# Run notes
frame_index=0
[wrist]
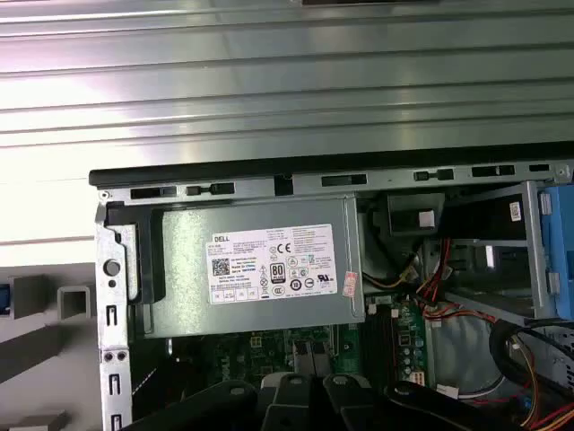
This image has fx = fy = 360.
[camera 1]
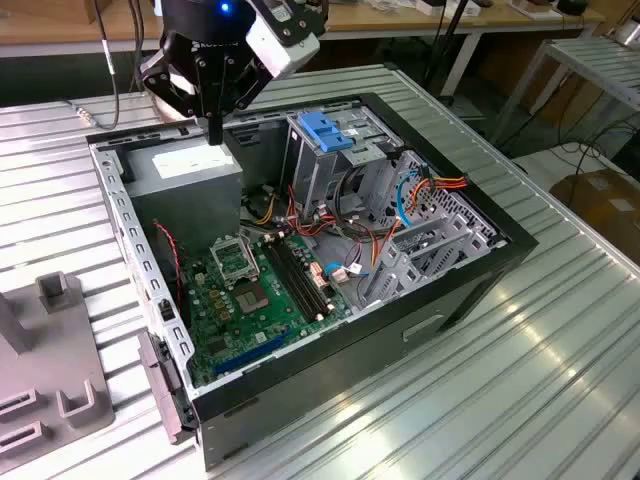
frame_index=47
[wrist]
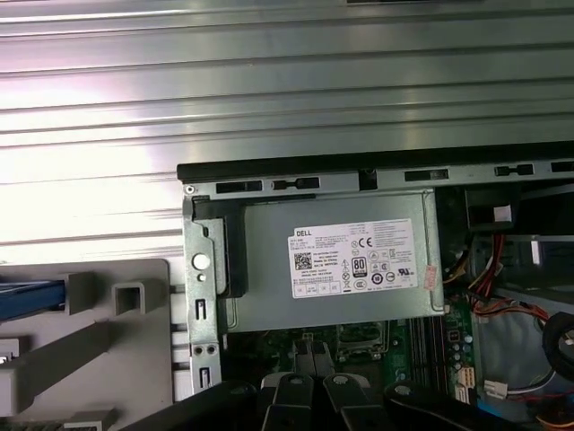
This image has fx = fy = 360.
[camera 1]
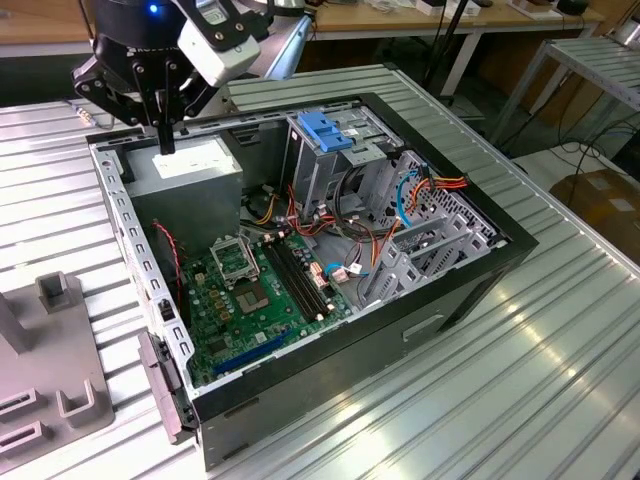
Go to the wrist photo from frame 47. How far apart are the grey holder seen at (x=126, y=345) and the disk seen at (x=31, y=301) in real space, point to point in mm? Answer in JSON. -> {"answer_mm": 107}
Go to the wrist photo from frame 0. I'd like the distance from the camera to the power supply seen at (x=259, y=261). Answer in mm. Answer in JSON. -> {"answer_mm": 216}
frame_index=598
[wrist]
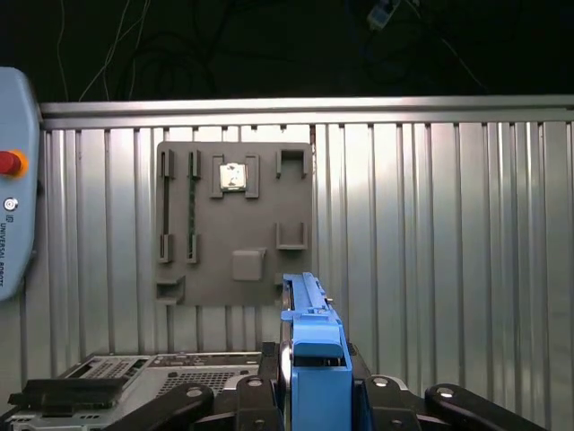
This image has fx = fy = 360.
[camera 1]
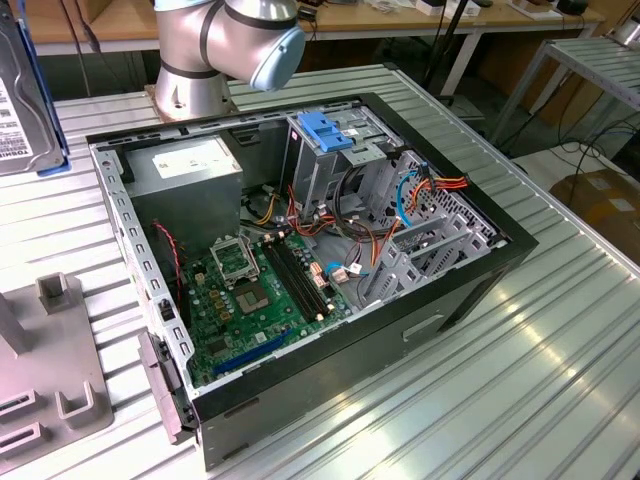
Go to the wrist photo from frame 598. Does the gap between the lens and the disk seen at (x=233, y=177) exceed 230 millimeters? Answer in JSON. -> {"answer": true}
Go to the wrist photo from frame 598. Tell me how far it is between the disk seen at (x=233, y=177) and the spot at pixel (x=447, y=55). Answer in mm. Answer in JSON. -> {"answer_mm": 1224}
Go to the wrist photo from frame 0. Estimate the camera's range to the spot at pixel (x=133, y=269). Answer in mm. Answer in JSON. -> {"answer_mm": 200}
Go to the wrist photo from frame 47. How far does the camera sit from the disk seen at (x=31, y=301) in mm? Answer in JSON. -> {"answer_mm": 284}
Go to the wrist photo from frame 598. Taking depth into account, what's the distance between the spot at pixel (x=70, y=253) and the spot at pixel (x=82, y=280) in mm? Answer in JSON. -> {"answer_mm": 40}
